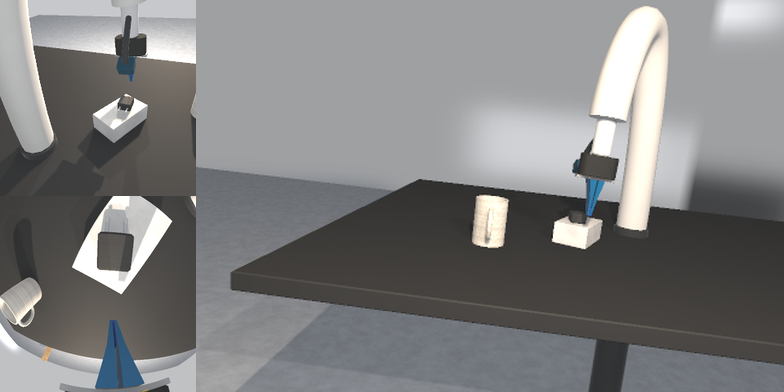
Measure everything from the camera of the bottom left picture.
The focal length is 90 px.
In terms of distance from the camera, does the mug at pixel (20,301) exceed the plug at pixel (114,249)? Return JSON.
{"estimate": true}
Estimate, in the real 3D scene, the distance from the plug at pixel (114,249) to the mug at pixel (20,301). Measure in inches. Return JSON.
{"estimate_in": 7.5}
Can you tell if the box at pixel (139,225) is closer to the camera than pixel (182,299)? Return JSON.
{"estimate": true}
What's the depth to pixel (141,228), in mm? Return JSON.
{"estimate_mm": 83}
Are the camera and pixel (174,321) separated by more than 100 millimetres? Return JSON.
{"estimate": true}
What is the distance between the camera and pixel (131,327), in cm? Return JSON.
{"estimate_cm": 23.0}
